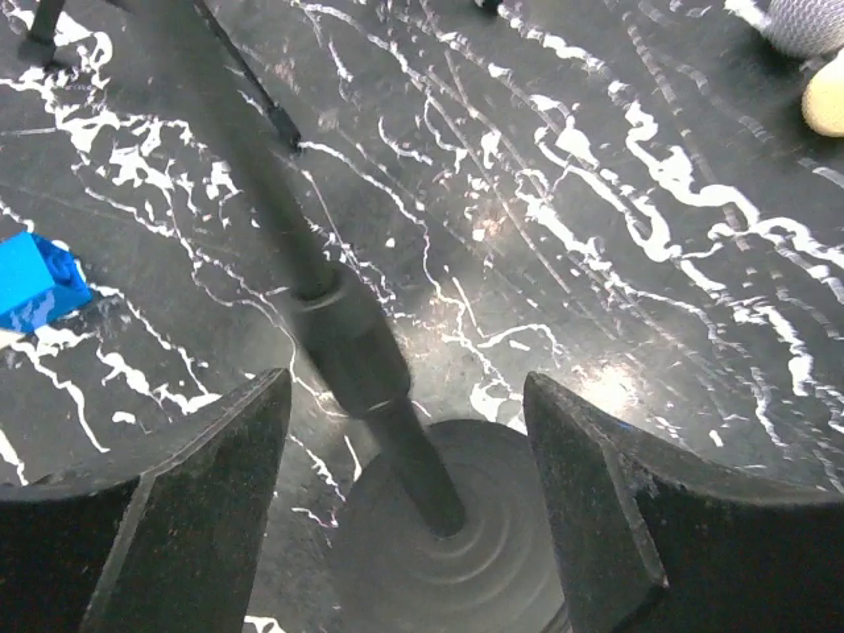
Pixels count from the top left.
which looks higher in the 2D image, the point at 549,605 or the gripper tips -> The gripper tips
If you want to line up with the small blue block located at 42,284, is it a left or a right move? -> Left
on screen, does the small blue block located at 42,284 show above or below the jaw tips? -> Above
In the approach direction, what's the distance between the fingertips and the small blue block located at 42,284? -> 8.7 cm
